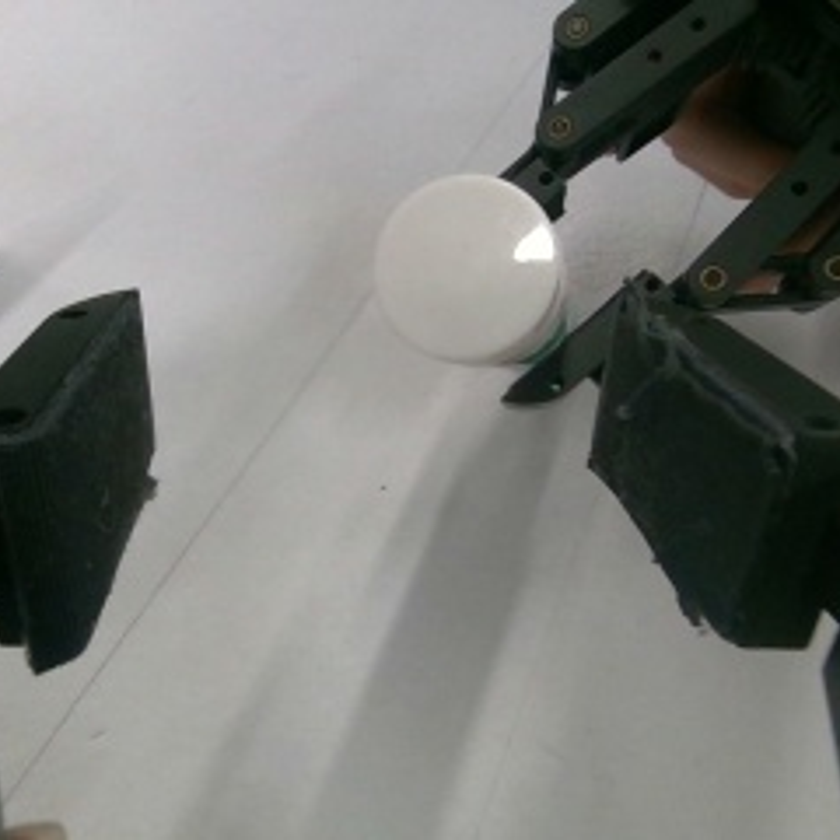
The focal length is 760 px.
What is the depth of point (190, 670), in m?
0.178
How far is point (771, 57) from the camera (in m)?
0.160
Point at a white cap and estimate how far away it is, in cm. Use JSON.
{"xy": [467, 246], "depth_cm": 15.2}
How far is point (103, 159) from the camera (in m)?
0.279
